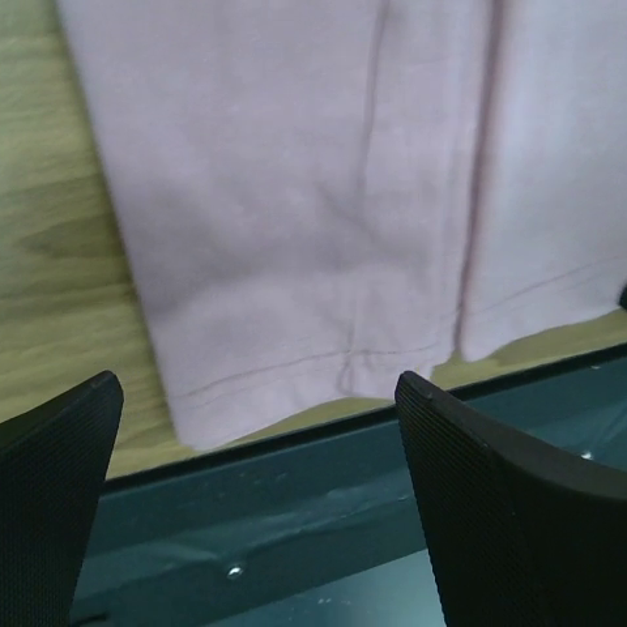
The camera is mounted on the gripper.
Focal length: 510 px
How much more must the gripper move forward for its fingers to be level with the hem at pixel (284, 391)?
Looks like 3.7 cm.
